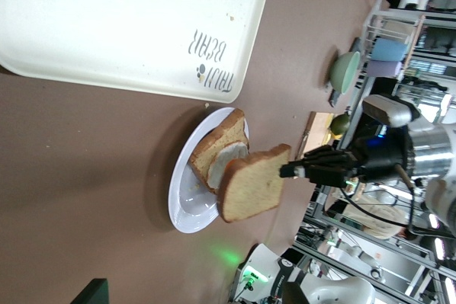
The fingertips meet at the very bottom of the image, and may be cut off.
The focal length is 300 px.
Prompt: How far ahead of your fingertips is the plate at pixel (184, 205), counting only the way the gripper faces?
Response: about 0.311 m

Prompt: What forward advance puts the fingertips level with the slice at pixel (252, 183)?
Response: about 0.332 m

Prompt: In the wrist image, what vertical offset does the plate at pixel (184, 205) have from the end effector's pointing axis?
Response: up: 0.004 m

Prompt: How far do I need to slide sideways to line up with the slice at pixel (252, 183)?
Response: right: 0.072 m

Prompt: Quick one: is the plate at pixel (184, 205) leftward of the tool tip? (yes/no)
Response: yes

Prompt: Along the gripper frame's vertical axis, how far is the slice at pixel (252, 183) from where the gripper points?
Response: up: 0.038 m

